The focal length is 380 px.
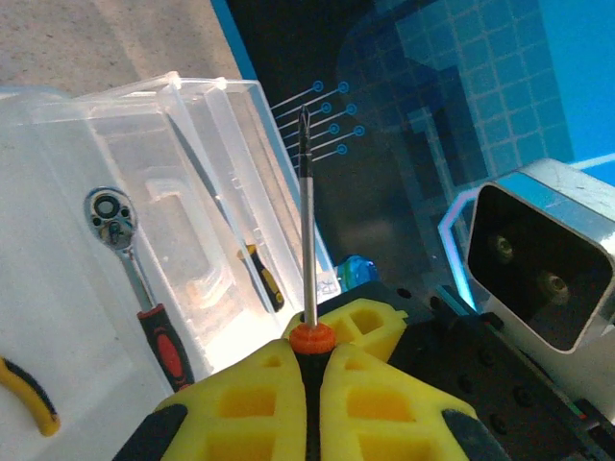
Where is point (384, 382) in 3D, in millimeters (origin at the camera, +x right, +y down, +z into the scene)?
(15, 29, 71)

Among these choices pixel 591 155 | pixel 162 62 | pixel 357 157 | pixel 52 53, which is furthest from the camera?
pixel 357 157

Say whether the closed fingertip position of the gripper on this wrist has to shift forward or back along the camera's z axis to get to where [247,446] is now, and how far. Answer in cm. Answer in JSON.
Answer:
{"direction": "back", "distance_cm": 3.5}

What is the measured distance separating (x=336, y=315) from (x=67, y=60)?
350 mm

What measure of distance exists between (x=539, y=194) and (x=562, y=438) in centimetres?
7.3

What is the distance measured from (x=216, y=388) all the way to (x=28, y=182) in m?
0.292

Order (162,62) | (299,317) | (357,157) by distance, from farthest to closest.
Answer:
(357,157) > (162,62) > (299,317)

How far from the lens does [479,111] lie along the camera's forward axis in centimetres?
54.4

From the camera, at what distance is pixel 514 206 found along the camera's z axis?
0.351 feet

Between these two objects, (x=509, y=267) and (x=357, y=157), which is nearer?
(x=509, y=267)

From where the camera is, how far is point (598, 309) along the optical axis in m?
0.095

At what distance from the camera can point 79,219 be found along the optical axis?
30.6cm

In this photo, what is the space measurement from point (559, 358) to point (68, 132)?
0.372 meters

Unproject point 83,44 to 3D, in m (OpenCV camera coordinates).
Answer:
(-0.213, -0.176, 0.351)

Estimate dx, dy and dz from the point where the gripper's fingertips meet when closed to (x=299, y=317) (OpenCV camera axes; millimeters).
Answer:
(-4, 0, 51)

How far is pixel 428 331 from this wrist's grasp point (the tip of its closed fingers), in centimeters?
7.2

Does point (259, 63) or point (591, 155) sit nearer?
point (591, 155)

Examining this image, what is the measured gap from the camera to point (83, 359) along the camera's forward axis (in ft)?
0.919

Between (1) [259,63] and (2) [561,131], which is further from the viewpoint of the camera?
(1) [259,63]

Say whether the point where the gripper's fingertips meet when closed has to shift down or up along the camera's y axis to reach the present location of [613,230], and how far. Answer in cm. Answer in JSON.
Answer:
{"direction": "up", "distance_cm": 3.4}

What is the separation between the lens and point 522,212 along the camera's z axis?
105 millimetres

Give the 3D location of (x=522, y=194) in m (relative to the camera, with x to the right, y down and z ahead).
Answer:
(0.060, -0.010, 0.104)

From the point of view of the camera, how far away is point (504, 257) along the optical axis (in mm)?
118

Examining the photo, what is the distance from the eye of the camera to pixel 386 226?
2.160 feet

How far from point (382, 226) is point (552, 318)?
0.556 meters

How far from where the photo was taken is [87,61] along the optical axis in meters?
0.350

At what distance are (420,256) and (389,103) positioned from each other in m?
0.266
